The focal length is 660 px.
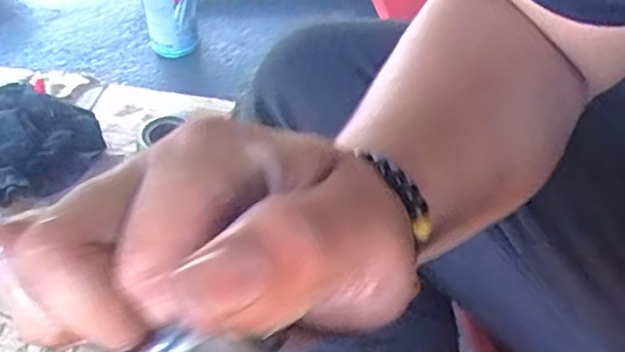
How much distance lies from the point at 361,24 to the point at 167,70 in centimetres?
39.8

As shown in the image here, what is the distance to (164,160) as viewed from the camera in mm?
170

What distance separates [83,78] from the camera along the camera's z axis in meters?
0.805

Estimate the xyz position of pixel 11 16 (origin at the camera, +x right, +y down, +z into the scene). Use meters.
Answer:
(-0.433, -0.230, 0.910)

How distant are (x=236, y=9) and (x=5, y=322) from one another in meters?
0.515

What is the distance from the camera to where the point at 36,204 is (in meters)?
0.668

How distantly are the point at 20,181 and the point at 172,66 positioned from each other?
10.44 inches

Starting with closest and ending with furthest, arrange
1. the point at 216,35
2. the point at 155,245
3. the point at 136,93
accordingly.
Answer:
the point at 155,245 < the point at 136,93 < the point at 216,35

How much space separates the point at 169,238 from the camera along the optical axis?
0.149 meters

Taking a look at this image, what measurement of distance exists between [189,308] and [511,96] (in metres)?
0.231

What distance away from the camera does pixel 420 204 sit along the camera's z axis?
232mm

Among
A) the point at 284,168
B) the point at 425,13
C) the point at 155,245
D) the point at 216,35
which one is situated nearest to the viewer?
the point at 155,245

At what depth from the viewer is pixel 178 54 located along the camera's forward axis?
850 mm

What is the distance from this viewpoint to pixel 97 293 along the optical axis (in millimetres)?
150

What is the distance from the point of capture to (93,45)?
0.861 m

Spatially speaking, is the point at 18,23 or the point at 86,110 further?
the point at 18,23

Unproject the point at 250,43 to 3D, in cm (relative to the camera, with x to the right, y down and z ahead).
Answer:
(-8.3, -17.6, 87.4)

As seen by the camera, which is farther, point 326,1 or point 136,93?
point 326,1

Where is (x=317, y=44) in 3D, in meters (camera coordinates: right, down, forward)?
(0.003, -0.101, 0.510)

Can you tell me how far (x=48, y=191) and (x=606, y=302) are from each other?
522mm

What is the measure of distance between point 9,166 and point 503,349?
50.4 cm

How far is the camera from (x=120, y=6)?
91.8cm

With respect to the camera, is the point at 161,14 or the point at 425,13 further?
the point at 161,14
